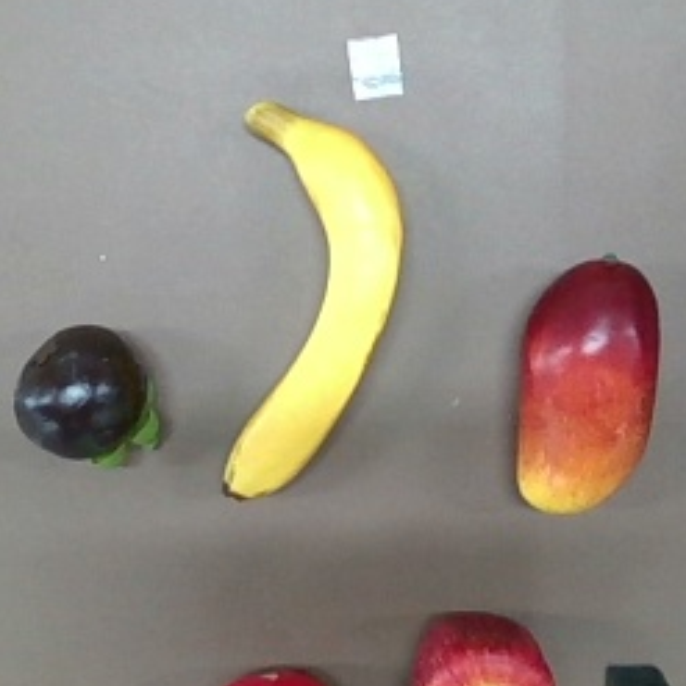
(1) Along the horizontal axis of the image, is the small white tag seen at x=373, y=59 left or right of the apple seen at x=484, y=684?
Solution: left
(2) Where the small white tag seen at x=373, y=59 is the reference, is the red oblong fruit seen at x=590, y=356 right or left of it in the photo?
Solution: right
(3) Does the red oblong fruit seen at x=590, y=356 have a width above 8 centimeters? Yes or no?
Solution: No
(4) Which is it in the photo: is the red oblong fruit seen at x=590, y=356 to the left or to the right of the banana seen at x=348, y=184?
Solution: right
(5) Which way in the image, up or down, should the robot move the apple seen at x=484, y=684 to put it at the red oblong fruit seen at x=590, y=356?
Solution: up
